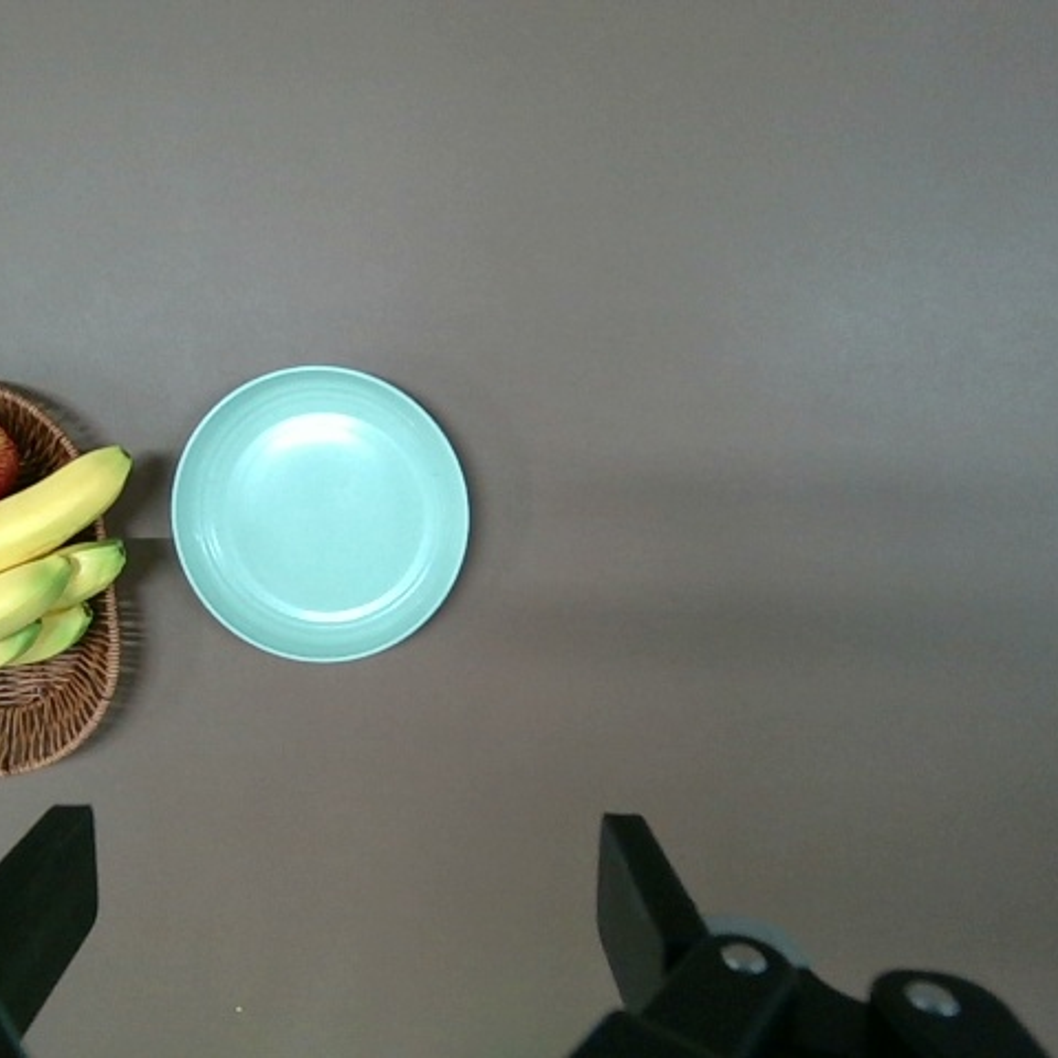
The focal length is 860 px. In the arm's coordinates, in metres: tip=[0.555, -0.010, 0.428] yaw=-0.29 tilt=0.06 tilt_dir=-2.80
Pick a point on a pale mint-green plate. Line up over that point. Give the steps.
Pale mint-green plate: pixel (320, 505)
Going straight down, the gripper lands at: (421, 551)
Gap right in the picture ≈ -0.068 m
Gap up in the picture ≈ 0.032 m
Picture right, in the arm's axes = (cos(yaw), sin(yaw)) = (cos(-0.29), sin(-0.29)) = (0.958, -0.286)
Picture up, in the arm's axes = (-sin(yaw), cos(yaw)) = (0.286, 0.958)
Move = gap right × picture right + gap up × picture up = -0.068 × (0.958, -0.286) + 0.032 × (0.286, 0.958) = (-0.056, 0.050) m
Target = tip + move = (0.555, -0.010) + (-0.056, 0.050) = (0.499, 0.040) m
Distance to move = √((-0.056)² + 0.050²) = 0.075 m
Lined up before moving (within 0.02 m)? 0.075 ≥ 0.02, so no
